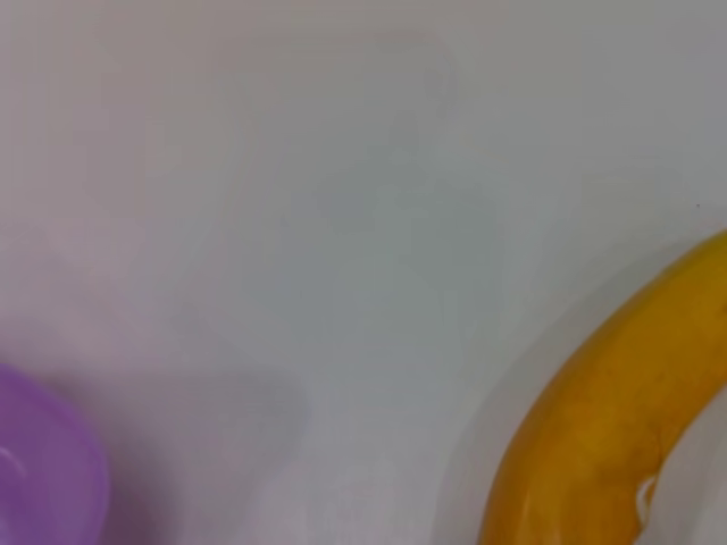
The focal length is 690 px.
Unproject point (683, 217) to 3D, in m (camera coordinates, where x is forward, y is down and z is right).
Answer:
(0.272, -0.022, 0.122)

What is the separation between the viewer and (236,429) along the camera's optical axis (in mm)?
235

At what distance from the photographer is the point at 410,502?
0.732 feet

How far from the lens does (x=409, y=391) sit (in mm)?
240

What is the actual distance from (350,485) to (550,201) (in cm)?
13.6

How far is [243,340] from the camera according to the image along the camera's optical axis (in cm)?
25.1

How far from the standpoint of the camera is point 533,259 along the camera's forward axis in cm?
26.4

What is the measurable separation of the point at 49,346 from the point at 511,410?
16.7 centimetres

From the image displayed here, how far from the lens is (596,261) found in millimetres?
263

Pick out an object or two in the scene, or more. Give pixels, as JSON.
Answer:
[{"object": "banana", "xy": [601, 419]}]

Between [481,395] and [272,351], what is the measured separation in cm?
7.6

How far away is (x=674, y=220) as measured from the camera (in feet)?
0.890

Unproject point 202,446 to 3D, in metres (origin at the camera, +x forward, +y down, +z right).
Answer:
(0.233, 0.058, -0.057)

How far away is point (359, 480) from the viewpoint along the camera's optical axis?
0.227 metres

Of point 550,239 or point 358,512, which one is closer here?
point 358,512

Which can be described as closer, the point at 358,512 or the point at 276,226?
the point at 358,512

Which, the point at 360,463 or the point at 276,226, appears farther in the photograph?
the point at 276,226
